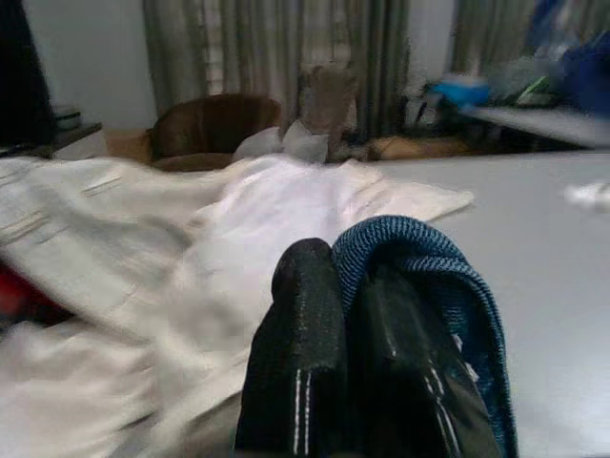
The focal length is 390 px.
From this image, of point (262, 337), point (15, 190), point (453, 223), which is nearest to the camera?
point (262, 337)

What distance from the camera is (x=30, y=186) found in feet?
1.051

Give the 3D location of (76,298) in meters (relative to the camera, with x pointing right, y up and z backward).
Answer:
(-0.173, -0.050, -0.293)

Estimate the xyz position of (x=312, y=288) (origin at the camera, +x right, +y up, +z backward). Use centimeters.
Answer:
(0.1, -1.0, -6.7)

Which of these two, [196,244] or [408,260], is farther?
[196,244]

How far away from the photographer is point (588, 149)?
3.174 feet

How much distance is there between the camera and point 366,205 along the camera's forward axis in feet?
1.913

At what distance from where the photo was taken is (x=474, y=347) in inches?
3.36

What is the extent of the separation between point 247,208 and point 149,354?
13.8 centimetres

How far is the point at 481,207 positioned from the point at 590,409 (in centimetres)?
37.7

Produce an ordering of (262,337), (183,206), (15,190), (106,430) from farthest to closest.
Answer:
(183,206) > (15,190) > (106,430) > (262,337)

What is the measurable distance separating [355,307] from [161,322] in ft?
0.844

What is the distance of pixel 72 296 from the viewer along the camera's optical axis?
11.51 inches

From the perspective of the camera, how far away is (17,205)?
30.6 centimetres

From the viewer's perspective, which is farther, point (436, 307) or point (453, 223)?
point (453, 223)

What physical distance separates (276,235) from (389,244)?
239mm

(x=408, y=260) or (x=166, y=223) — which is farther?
(x=166, y=223)

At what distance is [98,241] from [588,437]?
0.393 metres

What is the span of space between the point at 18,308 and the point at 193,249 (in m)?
0.144

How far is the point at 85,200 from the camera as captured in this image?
345 millimetres

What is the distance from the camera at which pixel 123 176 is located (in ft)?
1.322

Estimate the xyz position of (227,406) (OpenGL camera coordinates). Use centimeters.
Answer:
(-4.8, -10.9, -24.0)

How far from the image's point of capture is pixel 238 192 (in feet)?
1.168
